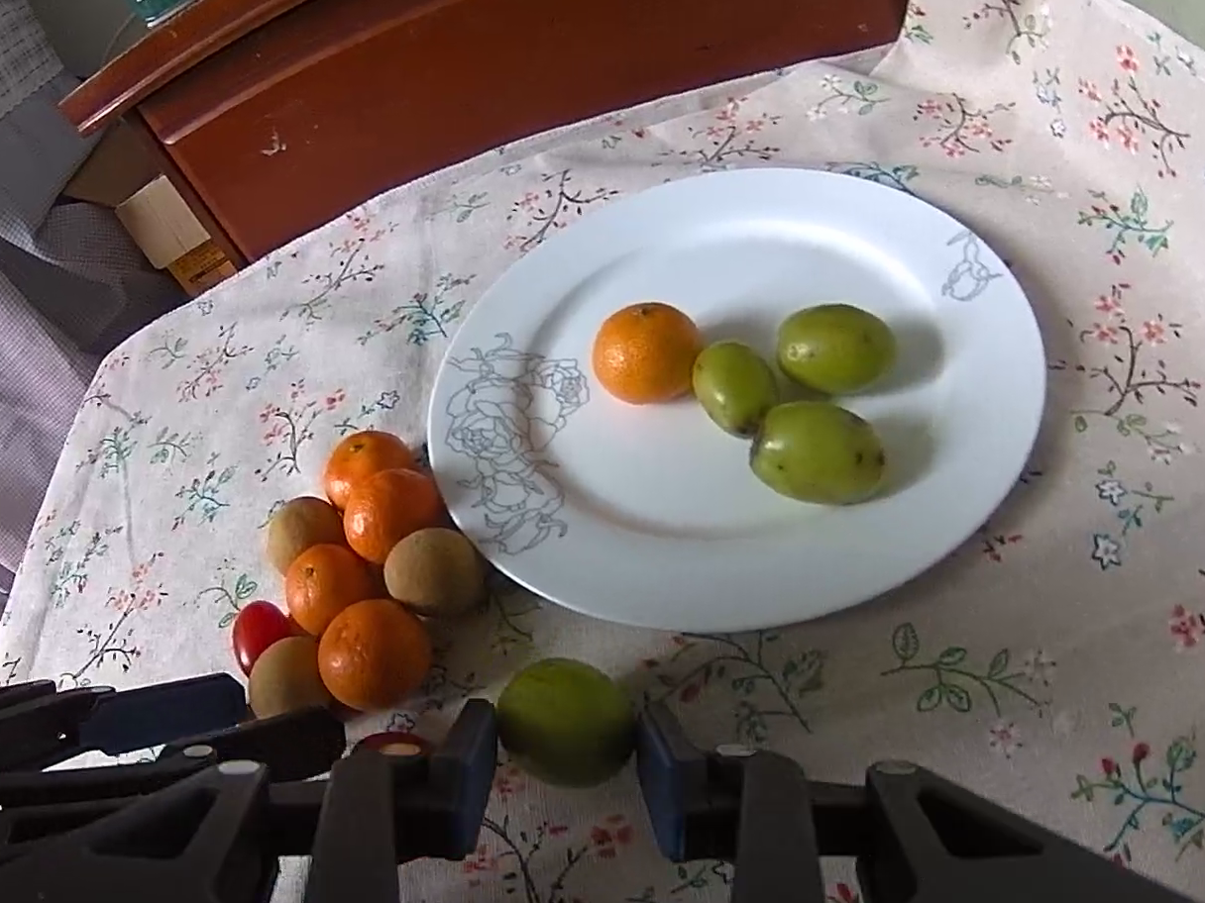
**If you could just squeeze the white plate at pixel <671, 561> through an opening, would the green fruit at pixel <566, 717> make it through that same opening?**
Yes.

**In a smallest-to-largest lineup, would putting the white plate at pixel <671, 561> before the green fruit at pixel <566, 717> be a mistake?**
Yes.

